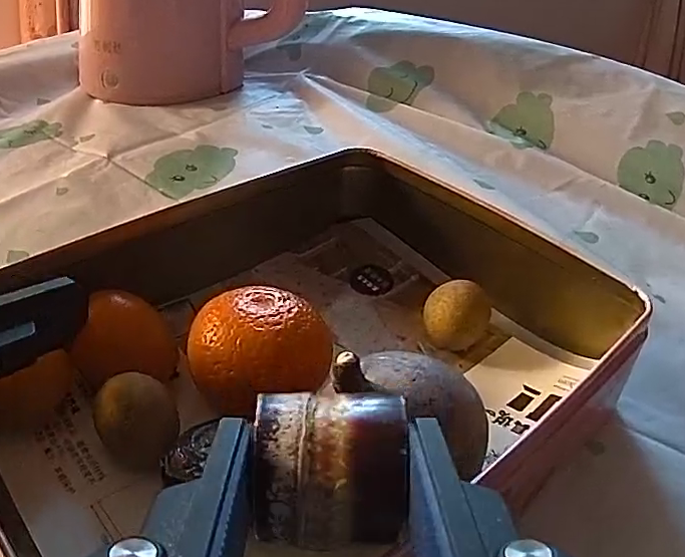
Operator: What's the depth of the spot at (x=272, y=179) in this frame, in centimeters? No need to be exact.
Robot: It's about 24 centimeters away.
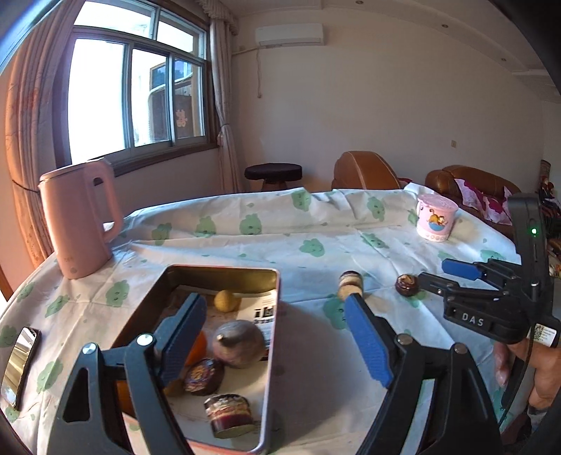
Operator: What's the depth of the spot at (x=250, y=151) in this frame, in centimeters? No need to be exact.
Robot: It's about 244 centimeters away.
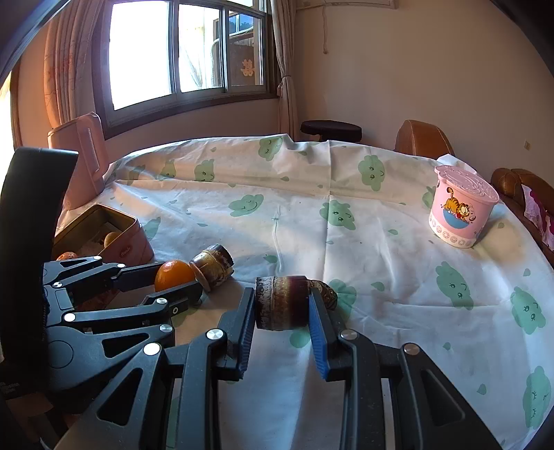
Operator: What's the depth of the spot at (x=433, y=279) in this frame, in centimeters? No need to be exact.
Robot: It's about 17 centimeters away.
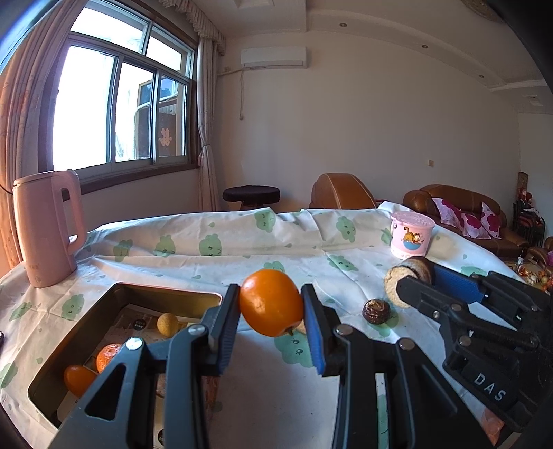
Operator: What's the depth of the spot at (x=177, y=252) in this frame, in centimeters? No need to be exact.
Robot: It's about 37 centimeters away.
